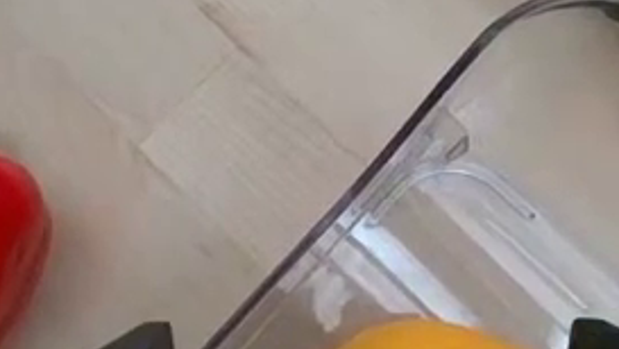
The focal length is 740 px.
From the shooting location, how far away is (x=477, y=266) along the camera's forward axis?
0.784 ft

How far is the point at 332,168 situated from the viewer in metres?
0.243

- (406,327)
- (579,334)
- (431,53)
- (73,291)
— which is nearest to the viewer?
(579,334)

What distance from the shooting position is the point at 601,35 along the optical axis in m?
0.256

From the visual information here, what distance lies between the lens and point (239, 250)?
0.236m

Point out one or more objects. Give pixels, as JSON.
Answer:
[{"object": "clear plastic bin", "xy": [481, 132]}]

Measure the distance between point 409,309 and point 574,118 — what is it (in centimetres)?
8.5

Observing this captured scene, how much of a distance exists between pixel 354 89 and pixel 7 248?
12.1 cm

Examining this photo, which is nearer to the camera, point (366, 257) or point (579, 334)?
point (579, 334)

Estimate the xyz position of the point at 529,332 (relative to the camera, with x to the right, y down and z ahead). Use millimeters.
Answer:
(71, 51, 235)

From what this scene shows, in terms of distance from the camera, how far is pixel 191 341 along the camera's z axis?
0.755 ft

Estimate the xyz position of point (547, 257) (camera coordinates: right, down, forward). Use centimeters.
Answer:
(7.8, 2.7, 24.1)

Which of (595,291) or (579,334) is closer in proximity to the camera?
(579,334)

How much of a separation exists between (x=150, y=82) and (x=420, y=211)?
9.8cm

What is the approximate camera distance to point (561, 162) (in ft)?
0.811

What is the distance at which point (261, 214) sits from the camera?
0.239 meters

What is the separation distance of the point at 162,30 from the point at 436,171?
10.2 centimetres

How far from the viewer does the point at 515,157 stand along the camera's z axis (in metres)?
0.247
